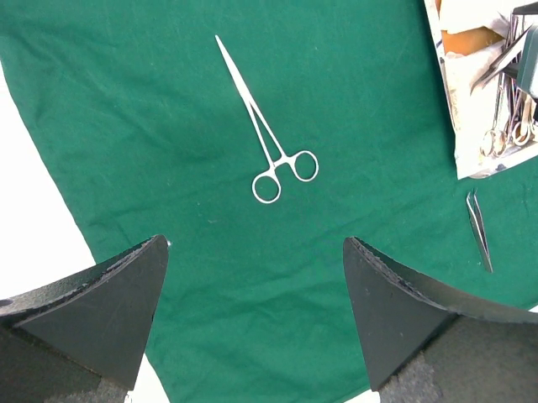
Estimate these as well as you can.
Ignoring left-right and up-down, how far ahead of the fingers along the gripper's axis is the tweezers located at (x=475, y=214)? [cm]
16

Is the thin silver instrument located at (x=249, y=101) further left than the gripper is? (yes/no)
yes

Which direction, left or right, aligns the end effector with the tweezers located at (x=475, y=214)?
right

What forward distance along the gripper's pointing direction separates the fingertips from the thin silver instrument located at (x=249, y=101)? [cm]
19

